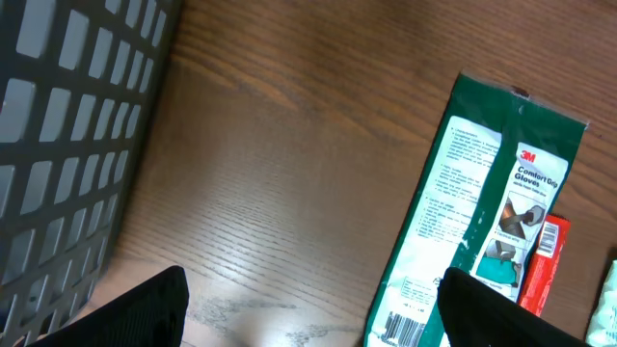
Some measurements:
With sorted(objs, key=lambda o: -o.x), would the green pack at <504, 148> appear after or before a detection at the image's centre column?
Answer:
Before
Is the grey basket at <84, 47>'s pixel x-coordinate less than half the image width?
Answer:
Yes
If a pan meant to centre the grey basket at <84, 47> went the right way but far too far, which edge of the view would the grey basket at <84, 47> drift toward, right or left?
Answer:
Right
